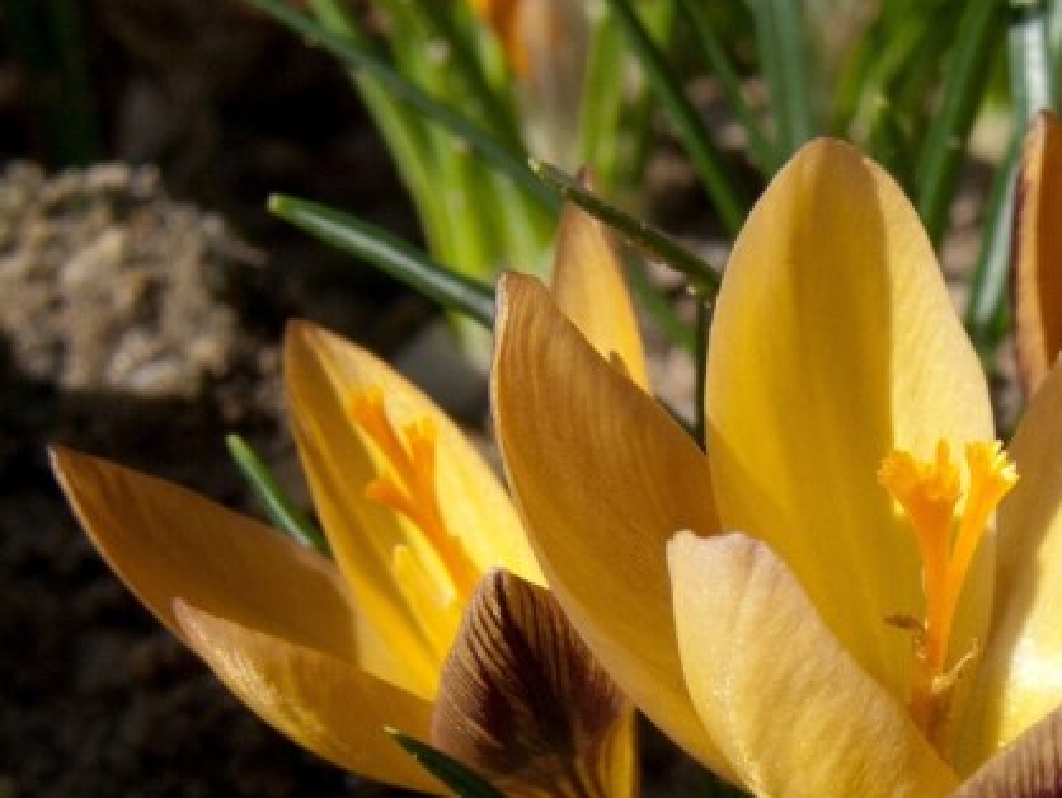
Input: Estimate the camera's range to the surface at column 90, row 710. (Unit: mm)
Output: About 282 mm
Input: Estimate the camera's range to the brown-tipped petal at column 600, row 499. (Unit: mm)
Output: About 191 mm
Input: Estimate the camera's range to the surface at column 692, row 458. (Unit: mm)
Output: About 197 mm
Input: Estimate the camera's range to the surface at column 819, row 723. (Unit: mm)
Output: About 176 mm
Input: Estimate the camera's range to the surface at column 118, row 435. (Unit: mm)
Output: About 291 mm
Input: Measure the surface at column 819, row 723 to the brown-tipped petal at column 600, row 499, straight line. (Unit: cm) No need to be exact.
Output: About 2 cm
